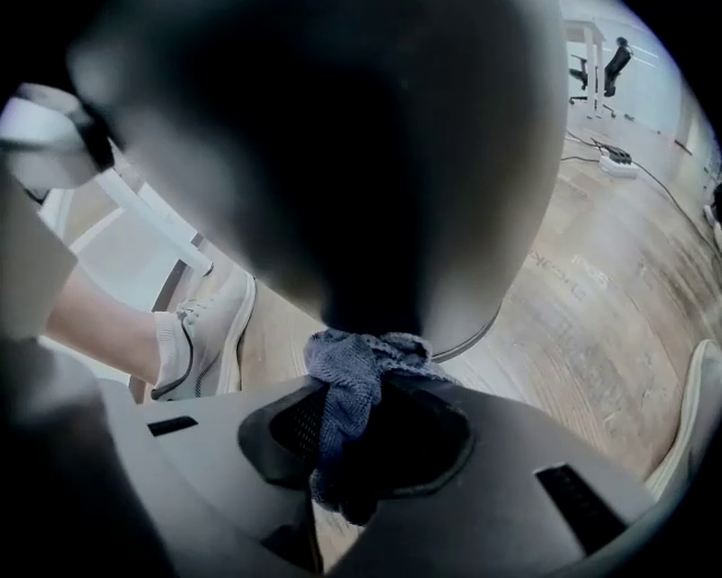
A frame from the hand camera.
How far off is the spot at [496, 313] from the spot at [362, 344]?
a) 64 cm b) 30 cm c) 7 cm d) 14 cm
d
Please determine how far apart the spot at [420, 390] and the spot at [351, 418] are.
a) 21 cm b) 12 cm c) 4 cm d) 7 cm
c
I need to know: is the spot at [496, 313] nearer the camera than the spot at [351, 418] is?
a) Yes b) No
b
